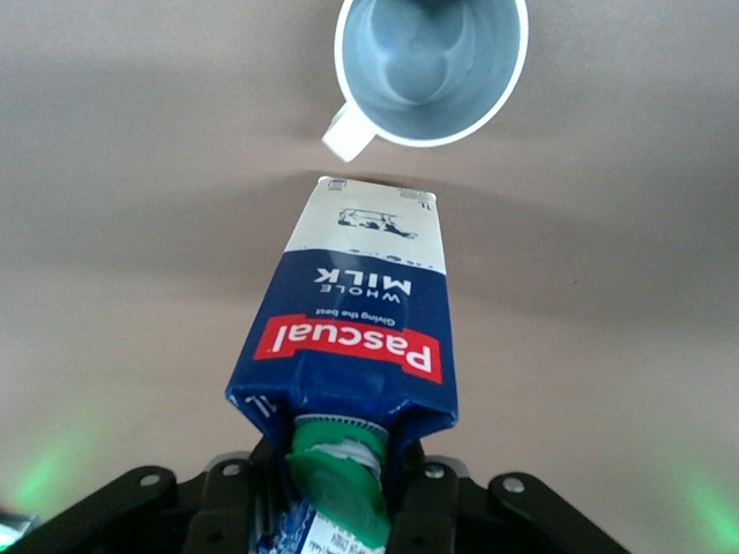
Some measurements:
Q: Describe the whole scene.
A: A black gripper holds a blue and white Pascual whole milk carton with a green cap, seen upside down. Beyond the carton is an empty white mug with a bluish-looking inside, on a plain greyish-beige surface. Faint green light glows on the surface at the lower left and lower right.
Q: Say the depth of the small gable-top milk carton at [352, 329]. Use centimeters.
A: 13.7
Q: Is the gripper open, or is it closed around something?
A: Closed around a carton
